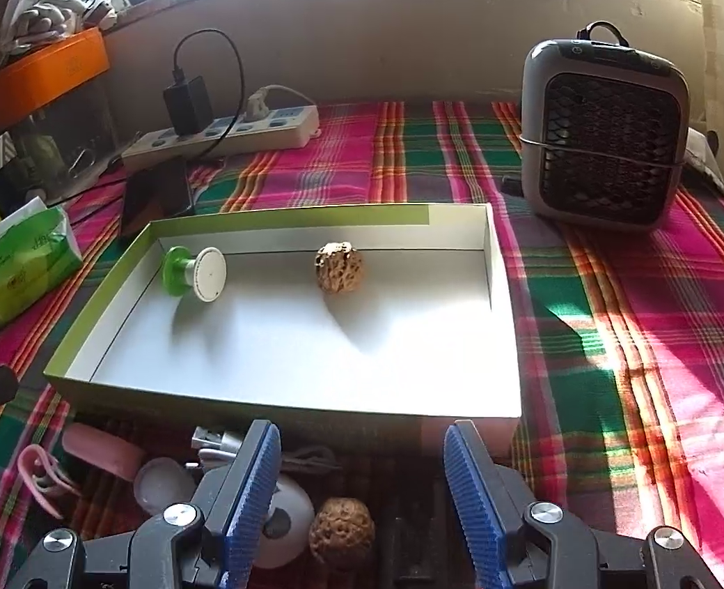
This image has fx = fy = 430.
Question: Relative to the camera, is the plaid cloth at (675, 414) farther off than the green-and-white spool at (195, 272)?
Answer: No

Question: Estimate depth: the shallow green-edged box at (292, 337). (in metres) A rough figure will do.
Answer: 0.24

Question: For the point at (586, 416) and the white panda-faced ball at (285, 522), whose distance to the camera is larger?
Answer: point at (586, 416)

Question: Out of the point at (210, 511) and the point at (317, 468), which one is the farther away?
Answer: point at (317, 468)

